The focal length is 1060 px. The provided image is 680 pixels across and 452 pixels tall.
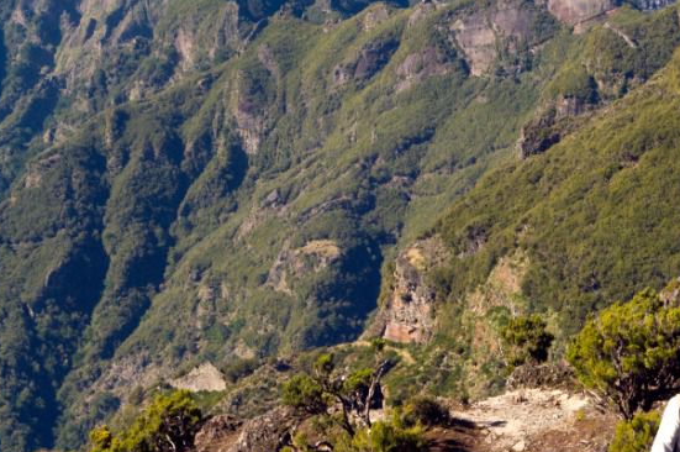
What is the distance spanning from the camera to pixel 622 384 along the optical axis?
40.6 m

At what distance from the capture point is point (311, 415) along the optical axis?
49.2 metres

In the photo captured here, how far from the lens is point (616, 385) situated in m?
40.8

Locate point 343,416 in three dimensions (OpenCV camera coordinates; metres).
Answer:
(0.18, 8.49, 47.28)

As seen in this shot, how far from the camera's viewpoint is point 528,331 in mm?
61781

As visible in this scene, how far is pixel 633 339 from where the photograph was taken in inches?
1624

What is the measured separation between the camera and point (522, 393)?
53.2 meters

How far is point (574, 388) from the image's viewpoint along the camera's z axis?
167 feet

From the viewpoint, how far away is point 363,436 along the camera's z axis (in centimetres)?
4098

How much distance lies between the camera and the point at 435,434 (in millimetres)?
44845

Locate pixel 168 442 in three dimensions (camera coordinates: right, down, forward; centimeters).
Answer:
(-737, 934, 4594)

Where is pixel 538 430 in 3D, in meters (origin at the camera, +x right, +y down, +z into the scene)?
(8.45, 8.69, 45.05)
